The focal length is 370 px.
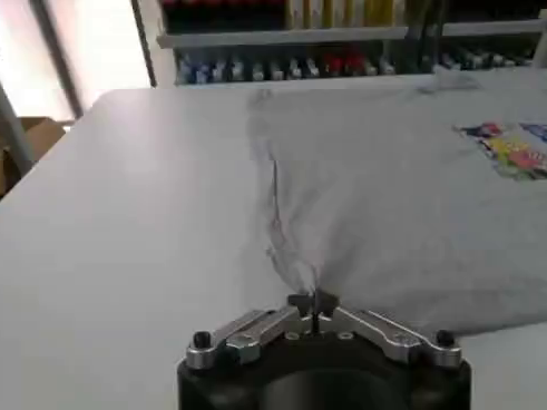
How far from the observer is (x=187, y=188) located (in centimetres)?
39.7

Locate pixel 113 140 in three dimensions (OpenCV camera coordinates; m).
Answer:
(-0.214, -0.085, 0.501)

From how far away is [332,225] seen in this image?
1.030 feet

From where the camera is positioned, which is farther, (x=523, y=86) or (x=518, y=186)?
(x=523, y=86)

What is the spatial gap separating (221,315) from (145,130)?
345mm

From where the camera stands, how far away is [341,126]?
0.489 metres

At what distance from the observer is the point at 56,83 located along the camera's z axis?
2.014 metres

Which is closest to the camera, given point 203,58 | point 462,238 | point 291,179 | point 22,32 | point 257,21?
point 462,238

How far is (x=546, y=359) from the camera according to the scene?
220 millimetres

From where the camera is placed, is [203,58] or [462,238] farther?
[203,58]

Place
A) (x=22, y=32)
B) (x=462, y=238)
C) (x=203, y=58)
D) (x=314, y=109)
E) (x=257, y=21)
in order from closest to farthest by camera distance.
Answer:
(x=462, y=238) < (x=314, y=109) < (x=257, y=21) < (x=203, y=58) < (x=22, y=32)

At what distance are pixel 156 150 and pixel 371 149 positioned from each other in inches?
10.50

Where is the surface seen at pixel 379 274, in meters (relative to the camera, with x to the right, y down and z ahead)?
(0.078, 0.051, 0.265)

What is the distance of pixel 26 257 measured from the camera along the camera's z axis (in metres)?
0.322

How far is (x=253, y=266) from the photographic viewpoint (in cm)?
29.8

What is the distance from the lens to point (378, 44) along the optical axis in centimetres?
151.3

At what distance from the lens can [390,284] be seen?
250mm

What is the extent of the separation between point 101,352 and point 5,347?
68mm

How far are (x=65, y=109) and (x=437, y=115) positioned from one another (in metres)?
2.152

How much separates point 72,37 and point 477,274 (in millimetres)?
2173

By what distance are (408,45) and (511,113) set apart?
96.6 cm

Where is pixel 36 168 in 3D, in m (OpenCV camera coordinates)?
(-0.281, -0.043, 0.447)
